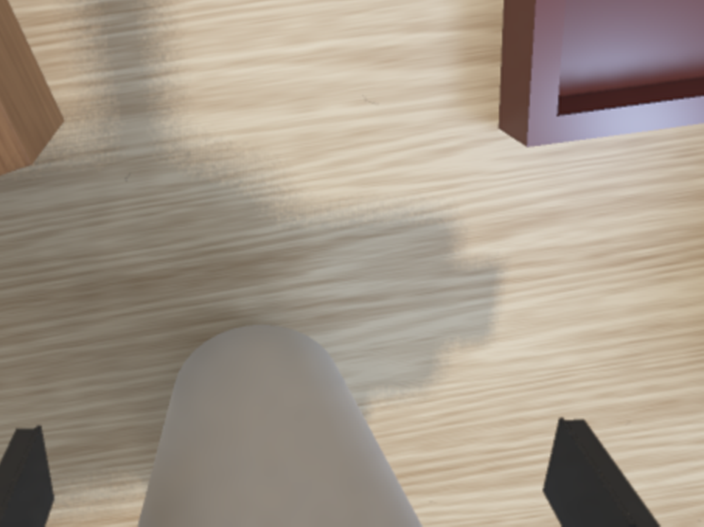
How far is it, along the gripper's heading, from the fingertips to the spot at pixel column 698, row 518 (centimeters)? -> 7.3
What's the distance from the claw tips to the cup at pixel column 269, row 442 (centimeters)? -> 0.8
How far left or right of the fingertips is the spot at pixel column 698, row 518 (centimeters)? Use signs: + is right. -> 15.8
